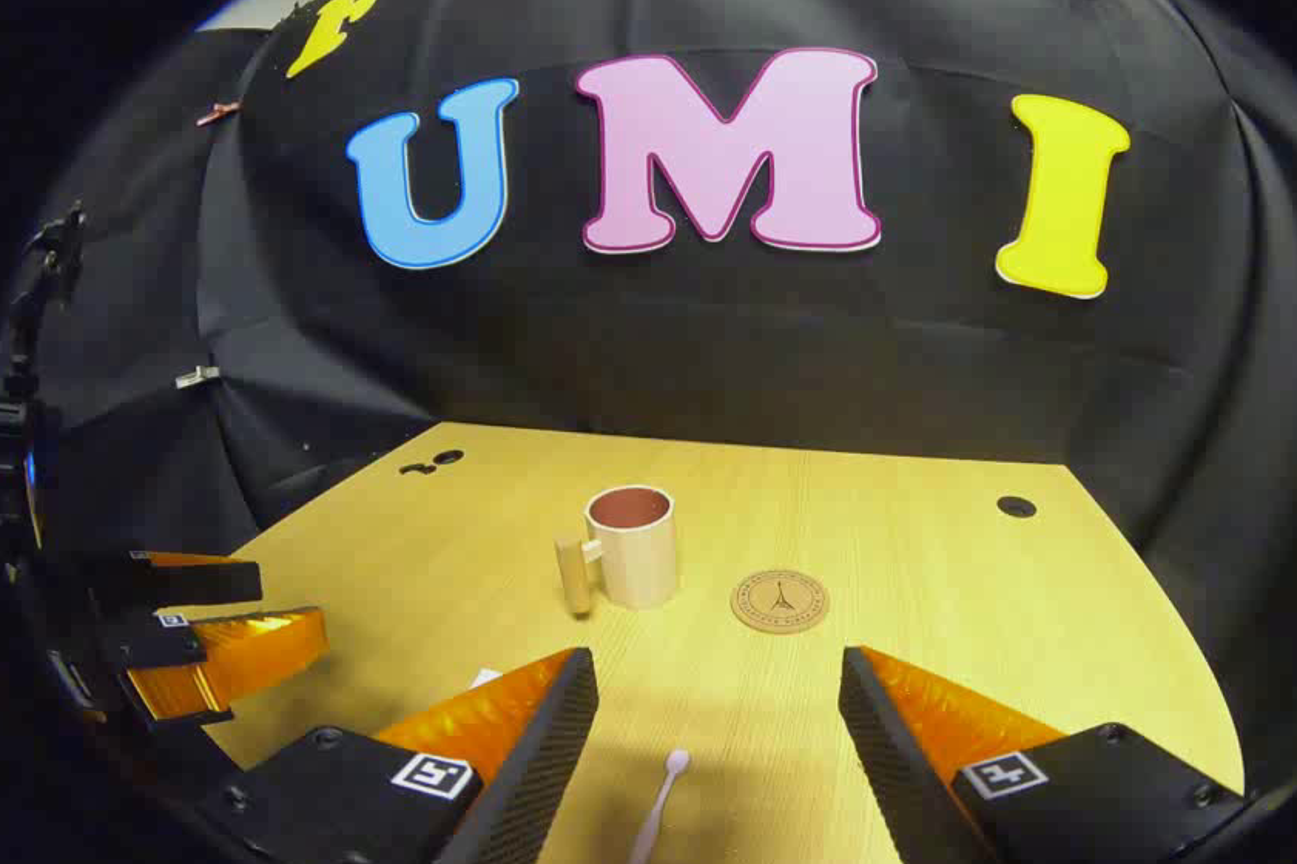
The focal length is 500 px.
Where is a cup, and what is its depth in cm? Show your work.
Pixel: (628, 514)
Edge pixels: (557, 554), (674, 543)
Apparent size = √((674 - 557)² + (554 - 543)²) = 118 px
Actual size ≈ 9.4 cm
Distance from the camera = focal length · actual size / apparent size = 500 · 9.4 / 118 = 39.8 cm
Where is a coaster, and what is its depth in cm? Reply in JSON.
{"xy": [779, 599], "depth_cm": 41.8}
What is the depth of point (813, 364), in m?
0.643
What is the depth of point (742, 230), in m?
0.547
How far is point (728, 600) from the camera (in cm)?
42.3
